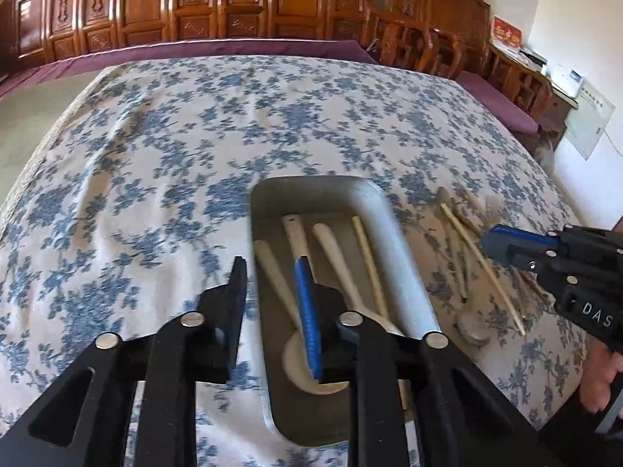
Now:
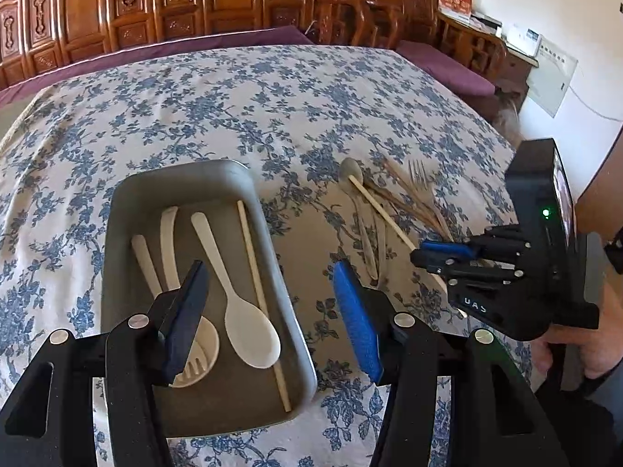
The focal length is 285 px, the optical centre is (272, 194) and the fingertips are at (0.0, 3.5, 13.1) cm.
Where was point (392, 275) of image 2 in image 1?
[476, 294]
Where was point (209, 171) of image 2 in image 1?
[331, 184]
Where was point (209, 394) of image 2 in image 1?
[339, 399]
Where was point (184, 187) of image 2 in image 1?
[306, 197]
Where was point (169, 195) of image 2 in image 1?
[294, 204]
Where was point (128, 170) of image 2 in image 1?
[232, 169]
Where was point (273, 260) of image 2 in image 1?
[407, 276]
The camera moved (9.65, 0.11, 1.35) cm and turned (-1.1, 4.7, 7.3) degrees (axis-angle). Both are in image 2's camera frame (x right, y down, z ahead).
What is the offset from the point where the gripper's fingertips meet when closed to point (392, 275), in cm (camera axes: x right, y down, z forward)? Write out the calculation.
In image 1: (476, 294)
Lens distortion: too large to triangulate
Estimated depth ≈ 23.2 cm
Right of the camera ≈ 10.7 cm
Down from the camera ≈ 7.2 cm
Offset = (right, down, depth) − fingertips = (10.7, 7.2, 23.2) − (0.0, 3.5, 13.1) = (10.7, 3.7, 10.1) cm
Would the fingertips close on that exact spot? no
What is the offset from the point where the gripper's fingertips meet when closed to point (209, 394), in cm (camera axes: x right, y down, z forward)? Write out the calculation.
In image 1: (339, 399)
Lens distortion: too large to triangulate
Estimated depth ≈ 16.1 cm
Right of the camera ≈ -4.5 cm
Down from the camera ≈ 14.1 cm
Offset = (right, down, depth) − fingertips = (-4.5, 14.1, 16.1) − (0.0, 3.5, 13.1) = (-4.5, 10.6, 3.0) cm
Would the fingertips close on that exact spot? no
